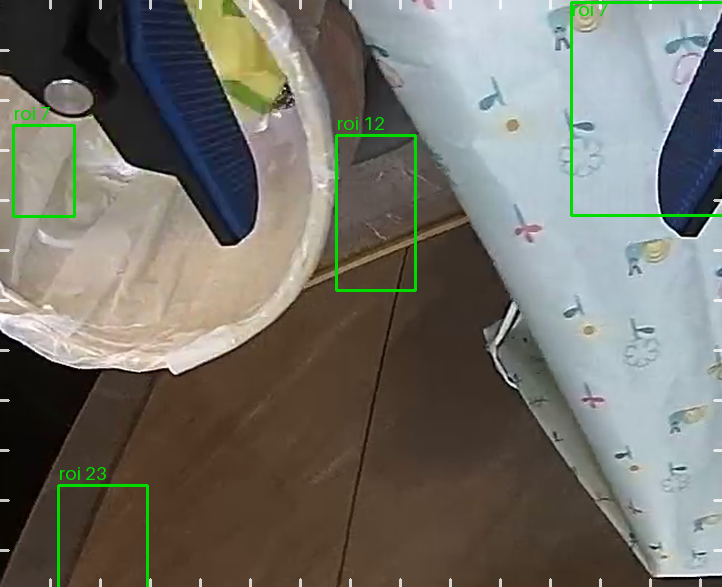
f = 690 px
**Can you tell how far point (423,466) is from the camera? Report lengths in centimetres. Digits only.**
66.2

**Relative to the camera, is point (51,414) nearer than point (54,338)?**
No.

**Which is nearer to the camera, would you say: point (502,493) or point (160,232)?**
point (160,232)

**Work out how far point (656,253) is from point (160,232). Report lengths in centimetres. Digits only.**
30.5

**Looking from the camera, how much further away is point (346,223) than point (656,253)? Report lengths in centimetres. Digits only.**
87.1

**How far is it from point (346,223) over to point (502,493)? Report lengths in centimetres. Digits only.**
63.3

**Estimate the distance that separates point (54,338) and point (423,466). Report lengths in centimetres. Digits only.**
40.6

